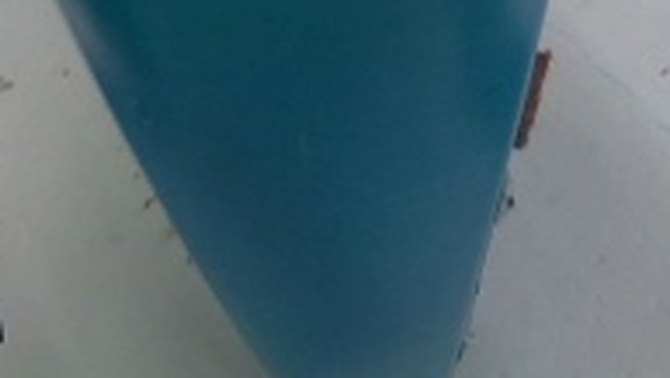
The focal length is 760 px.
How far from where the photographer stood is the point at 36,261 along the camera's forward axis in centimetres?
19.2

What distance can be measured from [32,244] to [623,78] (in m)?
0.162

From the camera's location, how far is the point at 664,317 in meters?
0.178

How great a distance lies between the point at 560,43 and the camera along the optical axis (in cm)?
21.0

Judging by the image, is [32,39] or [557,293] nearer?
[557,293]

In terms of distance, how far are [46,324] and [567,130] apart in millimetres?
141

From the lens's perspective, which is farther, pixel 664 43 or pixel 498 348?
pixel 664 43

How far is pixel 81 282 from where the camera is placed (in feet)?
0.621

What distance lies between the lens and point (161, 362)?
18.0cm

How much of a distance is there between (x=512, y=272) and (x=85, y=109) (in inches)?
4.89

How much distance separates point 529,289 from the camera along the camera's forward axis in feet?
0.599

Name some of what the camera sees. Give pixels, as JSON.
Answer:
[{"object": "bottle", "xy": [310, 88]}]

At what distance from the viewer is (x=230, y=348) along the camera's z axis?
0.181 metres

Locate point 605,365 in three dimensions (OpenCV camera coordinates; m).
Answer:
(0.059, 0.039, 0.175)

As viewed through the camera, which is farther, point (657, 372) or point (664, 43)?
point (664, 43)

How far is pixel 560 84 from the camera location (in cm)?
20.5

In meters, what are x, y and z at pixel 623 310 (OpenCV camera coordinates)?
(0.065, 0.027, 0.179)
